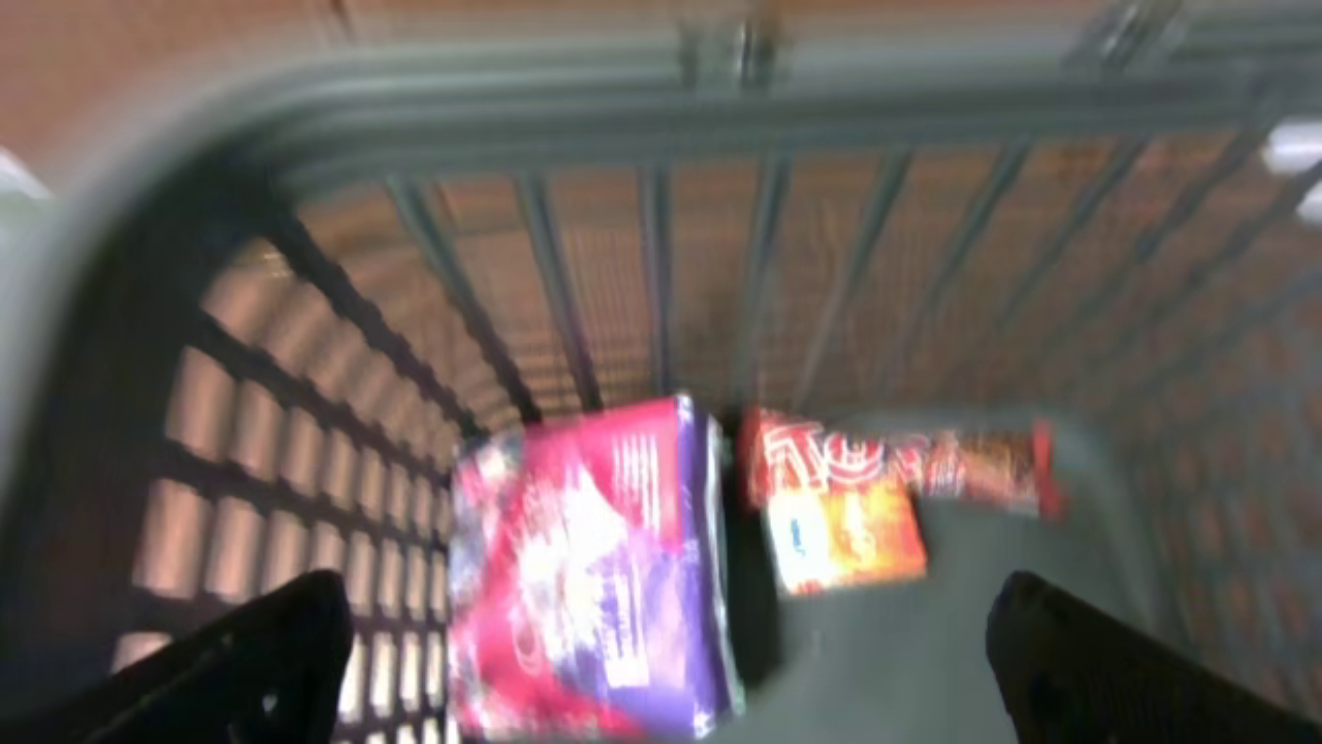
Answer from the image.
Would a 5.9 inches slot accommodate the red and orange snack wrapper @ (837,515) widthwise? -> yep
